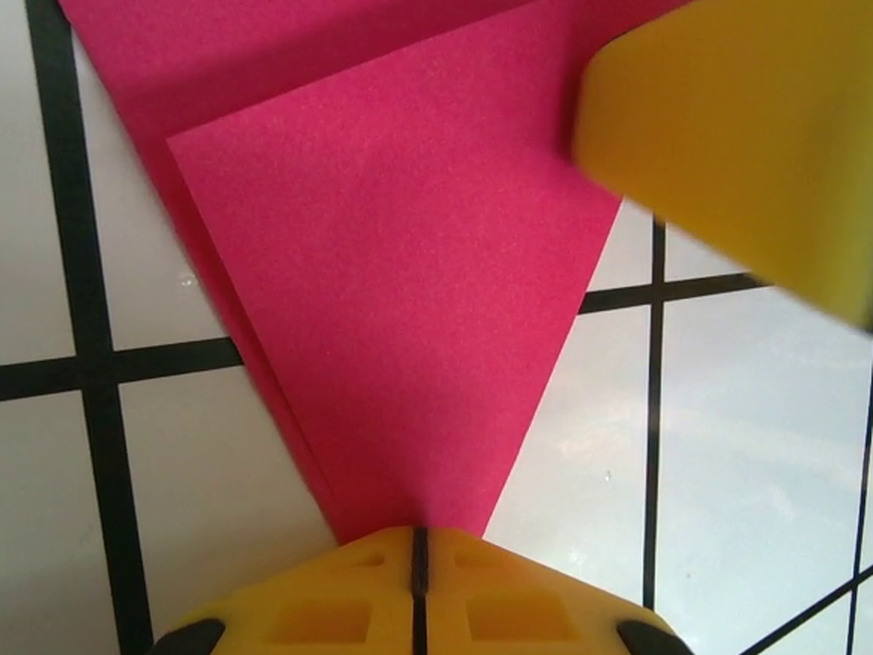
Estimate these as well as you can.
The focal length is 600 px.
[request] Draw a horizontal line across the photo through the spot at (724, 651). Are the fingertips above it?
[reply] Yep.
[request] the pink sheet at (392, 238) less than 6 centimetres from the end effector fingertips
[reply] Yep.
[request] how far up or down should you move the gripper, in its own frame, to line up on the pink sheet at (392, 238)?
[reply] Up: 4.8 centimetres.
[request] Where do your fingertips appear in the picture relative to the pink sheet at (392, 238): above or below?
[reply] Below.
